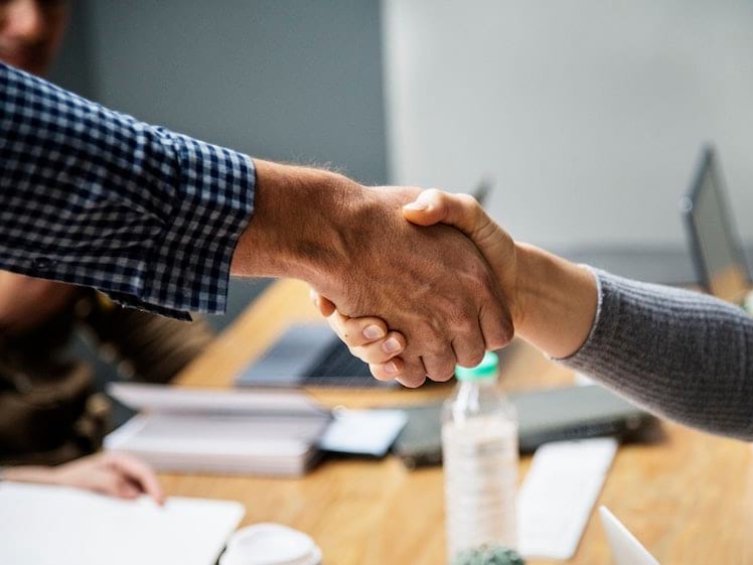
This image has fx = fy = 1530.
Tell me how far into the scene the plastic water bottle sits, measured from the camera.
4.1 feet
Could you work out the distance between the shirt cuff at (197, 231) and the plastic water bottle at (480, 461)?
1.0 feet
Tell me if the shirt cuff is nearer to the camera than 2 feet.
no
From the notebook at (218, 429), how far is the spot at pixel (610, 326)?
1.4 feet
